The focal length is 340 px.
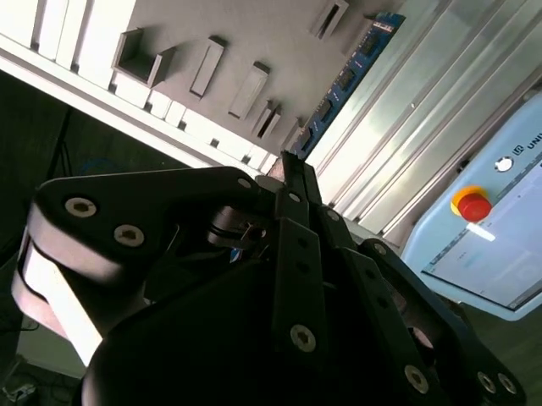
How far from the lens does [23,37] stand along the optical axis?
32.7cm

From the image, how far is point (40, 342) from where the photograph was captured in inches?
69.79

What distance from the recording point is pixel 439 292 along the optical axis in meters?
0.43

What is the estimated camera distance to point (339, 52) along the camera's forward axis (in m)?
0.32

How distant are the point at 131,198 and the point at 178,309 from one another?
0.105ft

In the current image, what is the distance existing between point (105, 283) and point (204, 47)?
0.29 meters

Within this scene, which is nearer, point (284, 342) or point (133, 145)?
point (284, 342)

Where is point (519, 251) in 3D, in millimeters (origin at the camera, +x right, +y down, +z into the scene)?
(301, 62, 400)

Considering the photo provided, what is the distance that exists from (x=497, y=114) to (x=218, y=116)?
29.0 cm

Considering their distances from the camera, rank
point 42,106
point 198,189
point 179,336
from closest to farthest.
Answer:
point 179,336 < point 198,189 < point 42,106

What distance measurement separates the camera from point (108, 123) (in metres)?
0.37

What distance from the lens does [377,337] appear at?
0.247 ft

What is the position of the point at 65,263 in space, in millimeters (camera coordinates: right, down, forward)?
(-44, 14, 71)

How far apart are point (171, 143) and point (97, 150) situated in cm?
107.9

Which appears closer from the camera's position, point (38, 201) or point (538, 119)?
point (38, 201)

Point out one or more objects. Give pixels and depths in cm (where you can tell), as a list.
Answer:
- ram [349,75]
- tray [255,35]: 31.0 cm

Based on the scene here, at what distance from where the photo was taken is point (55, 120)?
123.8 cm

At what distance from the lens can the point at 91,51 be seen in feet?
1.09
